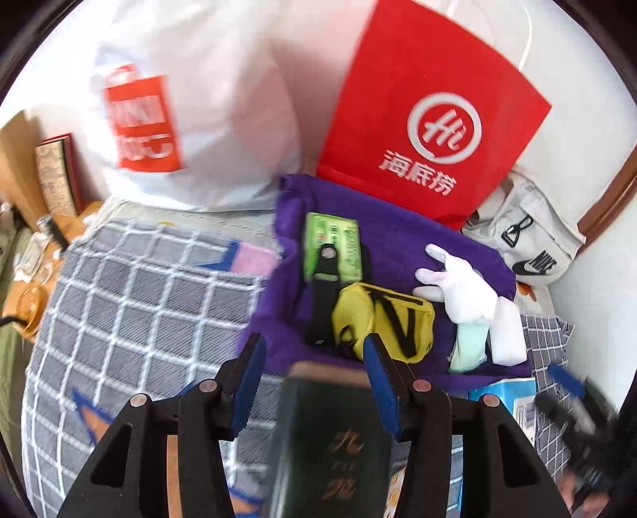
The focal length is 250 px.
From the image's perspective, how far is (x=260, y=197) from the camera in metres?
0.243

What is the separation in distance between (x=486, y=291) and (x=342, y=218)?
17.5 cm

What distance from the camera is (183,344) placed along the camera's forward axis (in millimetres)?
181

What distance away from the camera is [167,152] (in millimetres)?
151

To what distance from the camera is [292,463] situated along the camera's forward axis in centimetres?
11.2

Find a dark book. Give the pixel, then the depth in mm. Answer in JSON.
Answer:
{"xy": [331, 438], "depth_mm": 123}

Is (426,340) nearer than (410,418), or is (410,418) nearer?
(410,418)

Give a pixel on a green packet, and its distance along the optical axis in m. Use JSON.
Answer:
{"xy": [339, 243], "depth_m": 0.241}

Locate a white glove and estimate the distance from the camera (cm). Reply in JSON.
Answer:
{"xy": [462, 287], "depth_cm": 22.1}

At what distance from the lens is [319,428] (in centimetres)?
12.6

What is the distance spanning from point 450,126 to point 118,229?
0.375 meters

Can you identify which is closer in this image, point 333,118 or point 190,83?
point 190,83

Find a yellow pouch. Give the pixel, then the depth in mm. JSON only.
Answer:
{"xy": [382, 323], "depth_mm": 213}

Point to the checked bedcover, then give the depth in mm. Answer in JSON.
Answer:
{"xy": [131, 303], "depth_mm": 182}

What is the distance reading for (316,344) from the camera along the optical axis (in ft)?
0.674

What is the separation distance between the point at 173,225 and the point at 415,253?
0.293 meters

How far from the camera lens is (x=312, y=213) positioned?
0.825 feet

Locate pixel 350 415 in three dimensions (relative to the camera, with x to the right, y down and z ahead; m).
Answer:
(0.022, 0.086, 0.133)

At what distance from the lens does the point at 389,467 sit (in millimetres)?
121

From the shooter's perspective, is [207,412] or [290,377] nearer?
[207,412]

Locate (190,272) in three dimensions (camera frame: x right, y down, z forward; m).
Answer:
(-0.119, -0.004, 0.214)

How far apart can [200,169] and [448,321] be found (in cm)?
30.7
